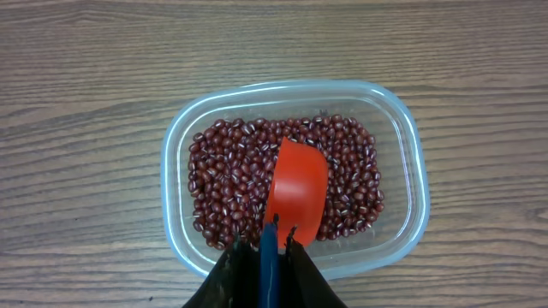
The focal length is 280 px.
[request] i need the depth for the surface at (196, 118)
Measure in inches. Answer in JSON.
[reply] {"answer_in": 6.8}
[request] Guess how far the surface at (56, 198) is from the lens. Measure in inches. Answer in JSON.
[reply] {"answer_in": 9.0}
[request] the surface at (370, 155) further than 19 inches from cam
Answer in JSON.
[reply] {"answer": false}
[request] Estimate the distance that separates the surface at (56, 198) and the surface at (47, 293). Measure in inches. Answer in JSON.
[reply] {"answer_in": 2.9}
[request] What depth would a depth sensor at the camera report for the surface at (109, 154), in inches? Answer in JSON.
[reply] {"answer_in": 9.3}
